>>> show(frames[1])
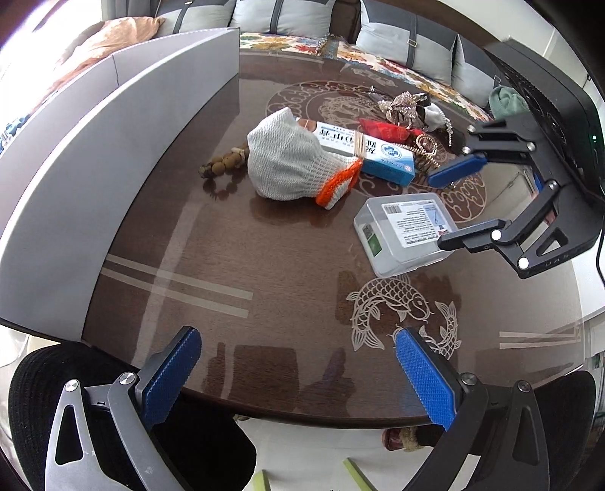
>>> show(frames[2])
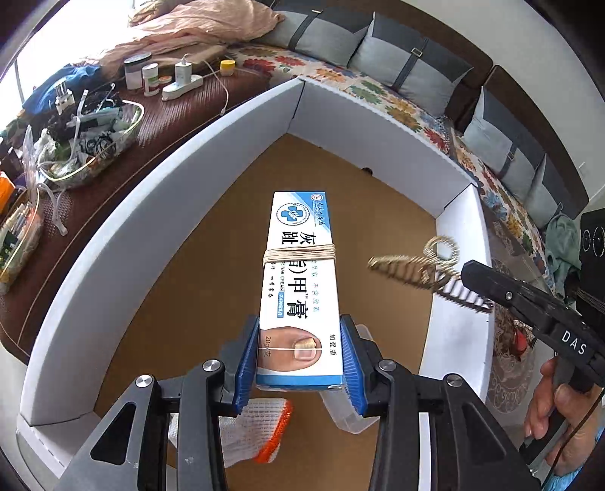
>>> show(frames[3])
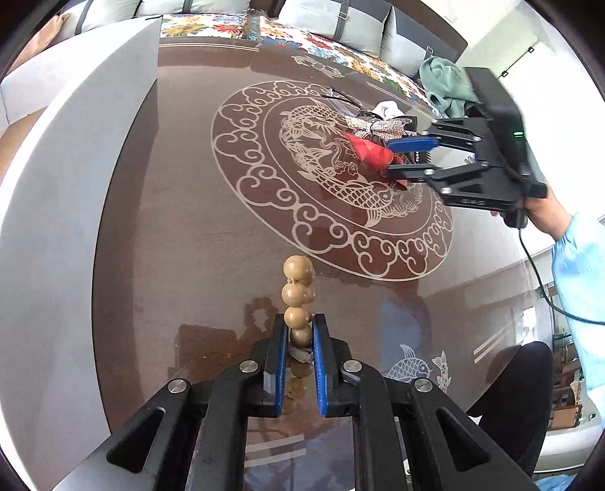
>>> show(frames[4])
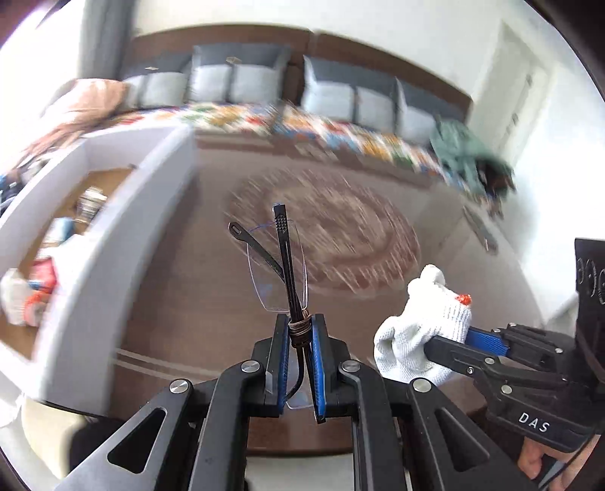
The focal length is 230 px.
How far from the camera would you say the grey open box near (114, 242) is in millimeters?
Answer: 187 mm.
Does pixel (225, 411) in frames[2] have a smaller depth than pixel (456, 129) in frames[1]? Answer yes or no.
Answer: Yes.
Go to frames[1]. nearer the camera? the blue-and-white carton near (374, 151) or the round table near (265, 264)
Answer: The round table.
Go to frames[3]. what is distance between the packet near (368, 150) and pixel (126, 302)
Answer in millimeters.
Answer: 253 mm.
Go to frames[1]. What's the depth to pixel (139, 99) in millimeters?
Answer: 132 mm.
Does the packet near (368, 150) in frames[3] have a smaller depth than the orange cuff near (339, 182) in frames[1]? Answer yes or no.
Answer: No.
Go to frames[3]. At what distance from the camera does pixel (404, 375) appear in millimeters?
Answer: 182 mm.
